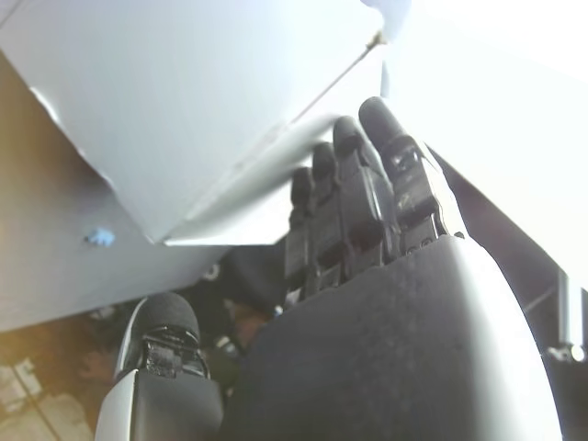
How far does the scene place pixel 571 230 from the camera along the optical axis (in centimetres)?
37.8

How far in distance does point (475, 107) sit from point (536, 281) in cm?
28.6

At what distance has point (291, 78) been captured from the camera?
0.124 metres

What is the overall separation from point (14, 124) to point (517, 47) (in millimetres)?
411

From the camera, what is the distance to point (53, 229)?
1.039ft

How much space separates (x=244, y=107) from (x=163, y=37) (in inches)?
2.17

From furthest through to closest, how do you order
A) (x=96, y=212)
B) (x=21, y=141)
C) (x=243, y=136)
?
(x=96, y=212)
(x=21, y=141)
(x=243, y=136)

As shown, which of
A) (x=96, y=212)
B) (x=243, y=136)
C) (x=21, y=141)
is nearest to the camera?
(x=243, y=136)

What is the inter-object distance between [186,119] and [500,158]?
1.279 ft

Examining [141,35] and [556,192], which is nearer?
[141,35]

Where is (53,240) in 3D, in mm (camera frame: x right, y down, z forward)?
(-287, 6, 329)

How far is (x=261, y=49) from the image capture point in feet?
0.417

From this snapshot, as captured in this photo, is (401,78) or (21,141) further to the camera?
(401,78)

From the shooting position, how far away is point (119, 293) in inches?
21.91

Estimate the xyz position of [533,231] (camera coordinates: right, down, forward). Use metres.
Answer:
(0.311, -0.005, 0.429)

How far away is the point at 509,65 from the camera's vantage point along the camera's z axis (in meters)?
0.285

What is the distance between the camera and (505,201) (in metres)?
0.436

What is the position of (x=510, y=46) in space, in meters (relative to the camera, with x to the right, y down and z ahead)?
(0.178, -0.171, 0.270)

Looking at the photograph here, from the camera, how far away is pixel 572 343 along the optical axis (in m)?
0.379

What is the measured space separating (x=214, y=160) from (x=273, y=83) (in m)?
0.040

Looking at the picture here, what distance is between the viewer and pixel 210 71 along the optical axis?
131 mm

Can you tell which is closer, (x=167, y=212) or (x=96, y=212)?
(x=167, y=212)

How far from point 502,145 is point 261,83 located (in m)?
0.351
